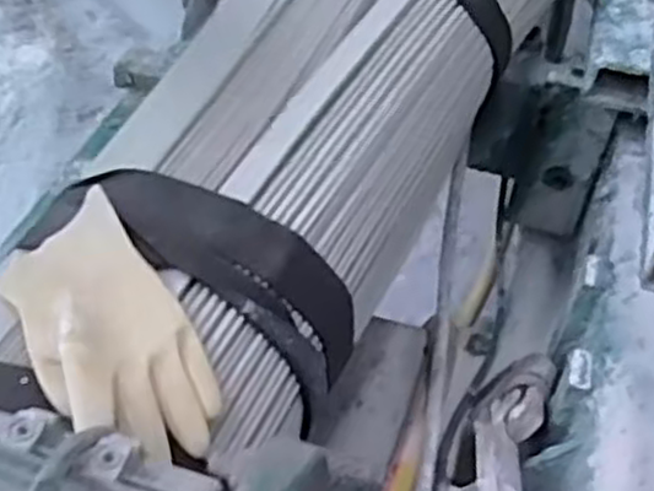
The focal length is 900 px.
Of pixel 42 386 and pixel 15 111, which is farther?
pixel 15 111

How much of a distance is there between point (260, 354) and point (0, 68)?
1.31 meters

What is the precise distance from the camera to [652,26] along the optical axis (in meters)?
0.89

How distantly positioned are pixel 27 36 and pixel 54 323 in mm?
1327

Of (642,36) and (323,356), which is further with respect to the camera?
(642,36)

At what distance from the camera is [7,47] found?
1748 mm

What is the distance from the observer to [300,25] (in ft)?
2.67

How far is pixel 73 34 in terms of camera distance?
1.89 m

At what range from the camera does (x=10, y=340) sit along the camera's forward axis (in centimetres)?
62.6

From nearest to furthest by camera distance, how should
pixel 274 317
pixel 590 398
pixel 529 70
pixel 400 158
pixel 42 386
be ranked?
pixel 42 386, pixel 274 317, pixel 590 398, pixel 400 158, pixel 529 70

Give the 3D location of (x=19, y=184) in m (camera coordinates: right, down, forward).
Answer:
(-0.523, -0.103, 1.515)

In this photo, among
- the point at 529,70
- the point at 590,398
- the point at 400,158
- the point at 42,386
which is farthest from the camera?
the point at 529,70

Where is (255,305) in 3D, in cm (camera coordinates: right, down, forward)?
(-5.0, 4.2, 63.5)

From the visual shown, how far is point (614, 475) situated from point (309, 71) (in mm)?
402

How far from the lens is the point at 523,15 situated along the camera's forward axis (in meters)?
0.92

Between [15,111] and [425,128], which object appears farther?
[15,111]

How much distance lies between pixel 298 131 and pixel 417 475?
0.966ft

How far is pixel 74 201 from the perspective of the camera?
693 mm

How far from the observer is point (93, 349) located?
0.59 metres

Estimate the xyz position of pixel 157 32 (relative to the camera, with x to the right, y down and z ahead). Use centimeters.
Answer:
(-36.5, -45.9, 193.4)

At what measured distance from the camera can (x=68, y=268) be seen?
63.8cm

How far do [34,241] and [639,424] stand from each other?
0.49m

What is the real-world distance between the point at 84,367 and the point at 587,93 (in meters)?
0.59
